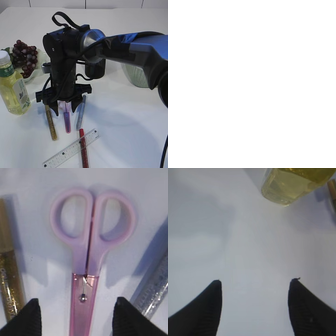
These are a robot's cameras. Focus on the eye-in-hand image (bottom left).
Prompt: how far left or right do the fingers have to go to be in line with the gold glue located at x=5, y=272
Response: Left: 4.5 centimeters.

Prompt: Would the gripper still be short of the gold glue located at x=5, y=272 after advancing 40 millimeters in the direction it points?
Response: No.

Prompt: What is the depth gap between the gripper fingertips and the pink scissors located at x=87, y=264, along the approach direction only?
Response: 2.7 centimeters.

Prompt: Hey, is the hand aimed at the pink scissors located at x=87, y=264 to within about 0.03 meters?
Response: Yes.

